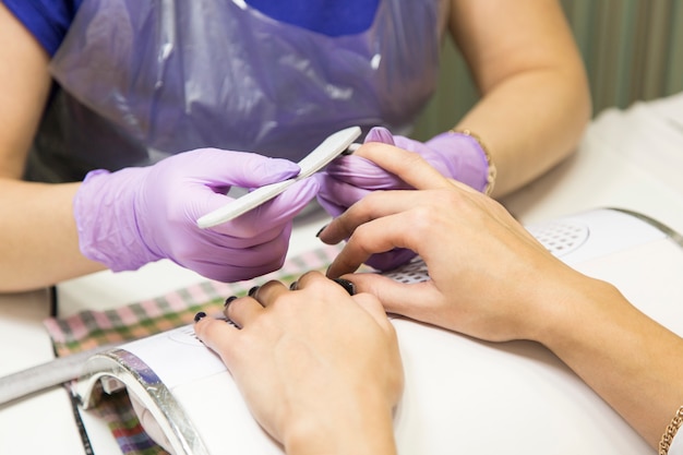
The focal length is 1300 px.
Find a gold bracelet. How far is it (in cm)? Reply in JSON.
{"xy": [489, 160], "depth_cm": 114.2}
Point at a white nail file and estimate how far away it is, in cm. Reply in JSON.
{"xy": [277, 188], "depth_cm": 84.2}
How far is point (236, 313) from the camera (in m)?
0.876
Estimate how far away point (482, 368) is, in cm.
85.1
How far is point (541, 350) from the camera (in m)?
0.879
